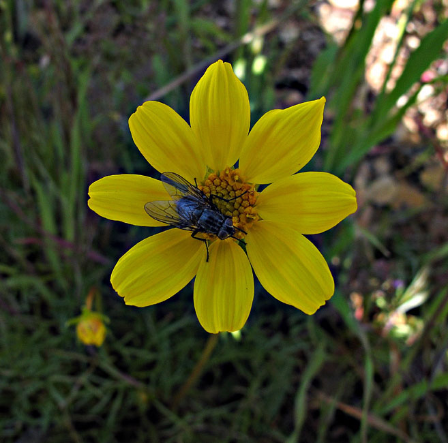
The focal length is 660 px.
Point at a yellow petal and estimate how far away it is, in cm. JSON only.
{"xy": [219, 114], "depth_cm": 8.5}
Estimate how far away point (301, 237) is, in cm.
8.3
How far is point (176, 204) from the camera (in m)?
0.09
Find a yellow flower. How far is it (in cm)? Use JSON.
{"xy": [248, 211], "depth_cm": 8.8}
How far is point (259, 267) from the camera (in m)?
0.08
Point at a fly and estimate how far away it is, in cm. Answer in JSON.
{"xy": [191, 209], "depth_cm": 8.5}
